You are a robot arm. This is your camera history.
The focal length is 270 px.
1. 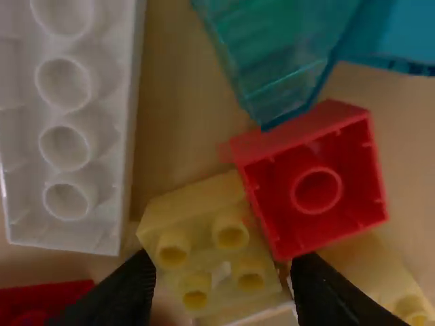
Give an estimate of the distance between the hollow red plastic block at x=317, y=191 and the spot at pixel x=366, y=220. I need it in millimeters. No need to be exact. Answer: 16 mm
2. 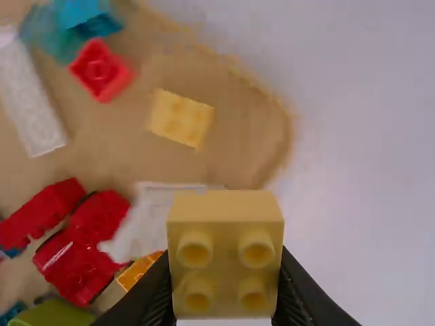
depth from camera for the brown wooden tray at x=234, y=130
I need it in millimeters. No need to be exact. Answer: 207 mm
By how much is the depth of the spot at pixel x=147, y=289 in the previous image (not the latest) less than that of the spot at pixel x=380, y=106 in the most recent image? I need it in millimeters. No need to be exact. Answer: 109 mm
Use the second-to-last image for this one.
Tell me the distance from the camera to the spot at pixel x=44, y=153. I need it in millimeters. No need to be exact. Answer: 70 mm
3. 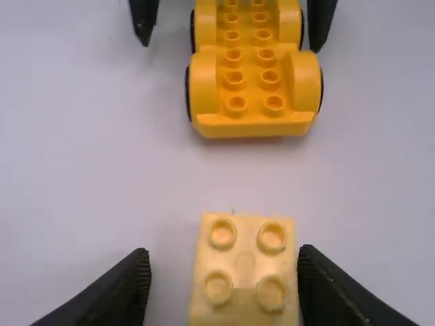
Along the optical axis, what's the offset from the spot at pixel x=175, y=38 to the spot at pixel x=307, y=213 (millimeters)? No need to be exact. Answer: -62 mm
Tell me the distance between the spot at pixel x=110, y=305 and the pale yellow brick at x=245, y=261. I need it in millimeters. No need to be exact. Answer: 39 mm
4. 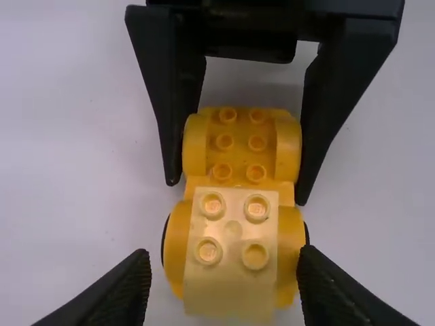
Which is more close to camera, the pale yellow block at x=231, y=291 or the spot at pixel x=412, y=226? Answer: the pale yellow block at x=231, y=291
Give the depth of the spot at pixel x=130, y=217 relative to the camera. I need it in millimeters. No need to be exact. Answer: 143 mm
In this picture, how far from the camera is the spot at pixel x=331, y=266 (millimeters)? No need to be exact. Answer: 75 mm
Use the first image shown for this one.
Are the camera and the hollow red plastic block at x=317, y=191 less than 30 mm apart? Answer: no
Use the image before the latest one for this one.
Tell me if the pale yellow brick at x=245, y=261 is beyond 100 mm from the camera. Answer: no
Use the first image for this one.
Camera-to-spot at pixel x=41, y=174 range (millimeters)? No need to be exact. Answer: 73 mm
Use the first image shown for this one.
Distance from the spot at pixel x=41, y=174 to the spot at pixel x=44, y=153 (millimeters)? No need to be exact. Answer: 7 mm
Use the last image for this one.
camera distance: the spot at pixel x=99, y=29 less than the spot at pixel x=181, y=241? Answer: no
